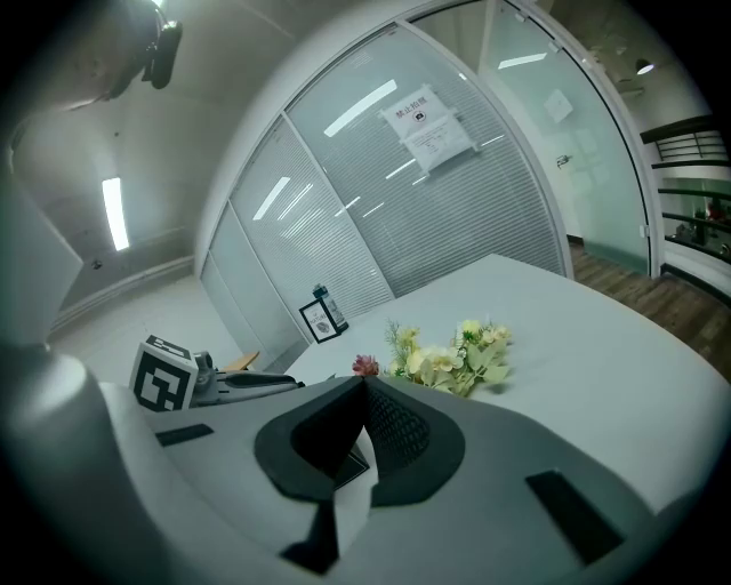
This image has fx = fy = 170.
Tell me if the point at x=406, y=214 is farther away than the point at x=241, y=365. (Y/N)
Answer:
N.
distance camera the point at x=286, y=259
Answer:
1.45 m.
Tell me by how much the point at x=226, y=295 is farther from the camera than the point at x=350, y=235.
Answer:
1.15 m.
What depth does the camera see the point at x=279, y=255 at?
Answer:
1.47 m.
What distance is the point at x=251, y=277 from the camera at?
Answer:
1.78 m.
